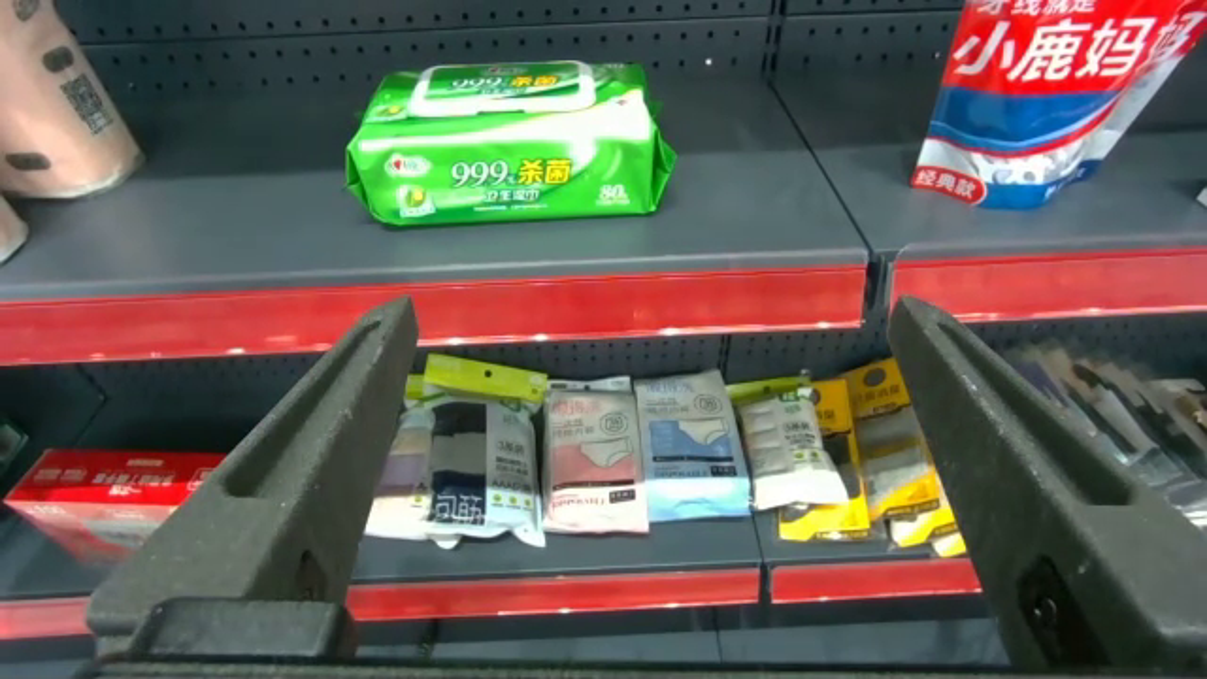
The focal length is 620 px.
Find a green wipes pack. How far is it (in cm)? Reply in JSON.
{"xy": [493, 142], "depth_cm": 37.5}
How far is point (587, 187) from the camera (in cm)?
39.5
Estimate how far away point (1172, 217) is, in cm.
40.2
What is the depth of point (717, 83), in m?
0.59
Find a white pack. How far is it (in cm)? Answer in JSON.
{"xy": [593, 442], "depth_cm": 74.5}
